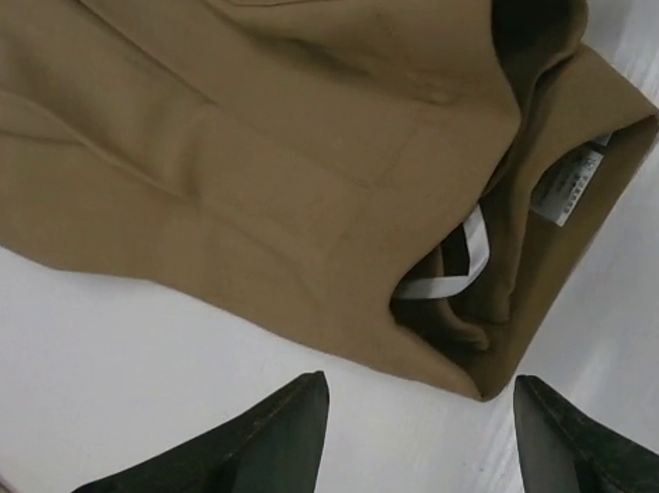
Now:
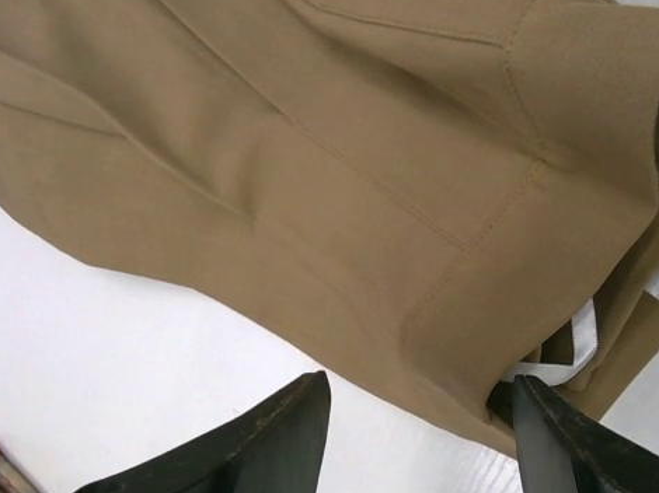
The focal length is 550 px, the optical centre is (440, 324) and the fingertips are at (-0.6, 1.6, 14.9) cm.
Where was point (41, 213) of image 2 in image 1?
[9, 226]
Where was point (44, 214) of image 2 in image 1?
[11, 227]
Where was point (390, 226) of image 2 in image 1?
[312, 183]
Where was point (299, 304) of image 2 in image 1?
[247, 277]
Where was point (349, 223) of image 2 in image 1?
[279, 189]
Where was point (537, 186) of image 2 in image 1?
[427, 124]
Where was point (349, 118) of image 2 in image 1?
[276, 99]
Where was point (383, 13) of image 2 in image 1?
out of view
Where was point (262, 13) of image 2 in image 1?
[193, 17]
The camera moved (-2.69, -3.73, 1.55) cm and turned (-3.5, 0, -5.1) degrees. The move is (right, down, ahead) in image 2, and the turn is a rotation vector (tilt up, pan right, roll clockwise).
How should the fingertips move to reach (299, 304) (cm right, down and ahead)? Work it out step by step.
In image 1: (247, 277)
Lens distortion: small
With the camera's turn undone = (247, 277) rotated by (3.5, 0, 5.1) degrees = (252, 226)
Shift in y = 226 - 304 = -78 px
Pixels from centre = 226 - 324 = -98 px
Depth = (focal length * move down - pixels from centre * move ahead) / shift = (550 * (-3.73) - (-98) * 1.55) / (-78) = (-2051.5 - (-151.9)) / (-78) = -1899.6 / (-78) = 24.4 cm
Right of the camera = (x - centre x) * depth / focal length = (299 - 440) * 24.4 / 550 = -6.3 cm
Down from the camera = (y - centre y) * depth / focal length = (304 - 324) * 24.4 / 550 = -0.9 cm
Offset = (right, down, depth) - fingertips = (-6.3, -0.9, 24.4) - (-0.6, 1.6, 14.9) = (-5.7, -2.5, 9.5) cm
Is that point where the fingertips would close? no
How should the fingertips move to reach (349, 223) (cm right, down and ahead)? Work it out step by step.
In image 1: (279, 189)
Lens distortion: small
With the camera's turn undone = (279, 189) rotated by (3.5, 0, 5.1) degrees = (290, 139)
Shift in y = 139 - 223 = -84 px
Pixels from centre = 139 - 324 = -185 px
Depth = (focal length * move down - pixels from centre * move ahead) / shift = (550 * (-3.73) - (-185) * 1.55) / (-84) = (-2051.5 - (-286.75)) / (-84) = -1764.75 / (-84) = 21.0 cm
Right of the camera = (x - centre x) * depth / focal length = (349 - 440) * 21.0 / 550 = -3.5 cm
Down from the camera = (y - centre y) * depth / focal length = (223 - 324) * 21.0 / 550 = -3.9 cm
Offset = (right, down, depth) - fingertips = (-3.5, -3.9, 21.0) - (-0.6, 1.6, 14.9) = (-2.9, -5.5, 6.1) cm
Is that point where the fingertips would close? no
